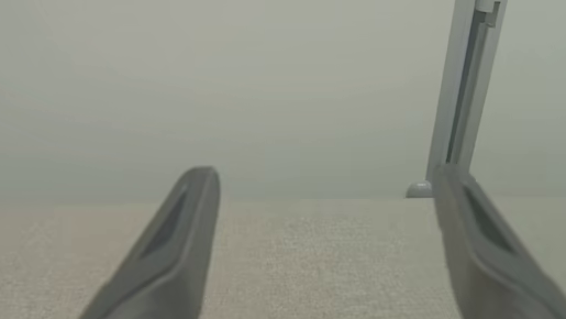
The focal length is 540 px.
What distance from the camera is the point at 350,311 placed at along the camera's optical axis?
0.319 metres

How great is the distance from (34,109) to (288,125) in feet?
0.999

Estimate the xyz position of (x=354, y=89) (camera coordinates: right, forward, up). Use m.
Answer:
(0.095, 0.706, 0.092)

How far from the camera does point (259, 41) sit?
26.18 inches

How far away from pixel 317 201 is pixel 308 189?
0.981 feet

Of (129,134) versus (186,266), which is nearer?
(186,266)

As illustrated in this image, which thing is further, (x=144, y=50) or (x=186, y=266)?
(x=144, y=50)

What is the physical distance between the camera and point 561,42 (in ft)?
2.333

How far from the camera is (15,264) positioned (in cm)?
36.4

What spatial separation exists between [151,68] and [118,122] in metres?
0.080

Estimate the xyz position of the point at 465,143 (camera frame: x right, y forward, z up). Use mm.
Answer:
(267, 770, 23)

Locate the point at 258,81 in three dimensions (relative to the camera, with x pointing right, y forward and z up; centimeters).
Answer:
(-2.9, 68.6, 9.7)

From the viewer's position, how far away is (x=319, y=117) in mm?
715

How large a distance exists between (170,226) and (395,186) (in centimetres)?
70.5

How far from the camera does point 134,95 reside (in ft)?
2.209

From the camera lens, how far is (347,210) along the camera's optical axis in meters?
0.446

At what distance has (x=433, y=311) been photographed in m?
0.319

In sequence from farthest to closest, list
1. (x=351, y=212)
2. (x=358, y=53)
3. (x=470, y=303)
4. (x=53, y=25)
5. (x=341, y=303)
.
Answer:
(x=358, y=53) > (x=53, y=25) > (x=351, y=212) > (x=341, y=303) > (x=470, y=303)

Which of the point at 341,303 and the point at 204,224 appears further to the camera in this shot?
the point at 341,303

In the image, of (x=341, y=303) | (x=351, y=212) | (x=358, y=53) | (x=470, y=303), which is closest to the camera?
(x=470, y=303)

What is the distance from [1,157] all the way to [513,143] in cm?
68.7

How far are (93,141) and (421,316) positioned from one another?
50.2 cm

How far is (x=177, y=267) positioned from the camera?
0.082 meters
